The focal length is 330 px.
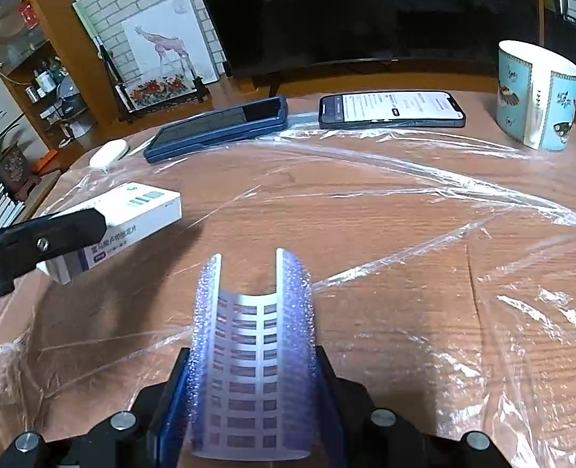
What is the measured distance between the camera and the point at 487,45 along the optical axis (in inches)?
36.41

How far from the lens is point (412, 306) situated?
17.1cm

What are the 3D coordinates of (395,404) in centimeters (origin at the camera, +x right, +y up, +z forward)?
(5.3, -7.9, 13.6)

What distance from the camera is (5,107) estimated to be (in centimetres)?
133.1

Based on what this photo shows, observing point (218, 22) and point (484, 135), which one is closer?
point (484, 135)

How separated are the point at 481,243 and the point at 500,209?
4.3 cm

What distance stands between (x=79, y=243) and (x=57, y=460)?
0.337 ft

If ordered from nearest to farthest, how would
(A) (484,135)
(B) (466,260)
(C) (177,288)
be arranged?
(B) (466,260)
(C) (177,288)
(A) (484,135)

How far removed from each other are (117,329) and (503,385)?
0.244 m

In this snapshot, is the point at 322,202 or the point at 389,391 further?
the point at 322,202

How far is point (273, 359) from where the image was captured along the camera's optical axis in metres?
0.099

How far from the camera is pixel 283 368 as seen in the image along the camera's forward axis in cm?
9.7

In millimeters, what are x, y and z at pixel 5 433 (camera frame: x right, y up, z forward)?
(-216, -146, 147)

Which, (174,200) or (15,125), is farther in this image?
(15,125)

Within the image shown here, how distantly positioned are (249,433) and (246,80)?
1.357 m

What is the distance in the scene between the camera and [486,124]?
28.2 centimetres

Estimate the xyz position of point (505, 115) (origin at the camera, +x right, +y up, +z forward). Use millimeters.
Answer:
(213, 122, 257)

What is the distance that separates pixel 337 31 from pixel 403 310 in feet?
3.788

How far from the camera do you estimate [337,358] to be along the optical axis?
160 mm

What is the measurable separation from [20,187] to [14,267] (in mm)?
1764

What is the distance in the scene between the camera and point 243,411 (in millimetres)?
87

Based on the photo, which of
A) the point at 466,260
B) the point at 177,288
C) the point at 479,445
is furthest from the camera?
the point at 177,288

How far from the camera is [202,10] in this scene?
128.6 cm
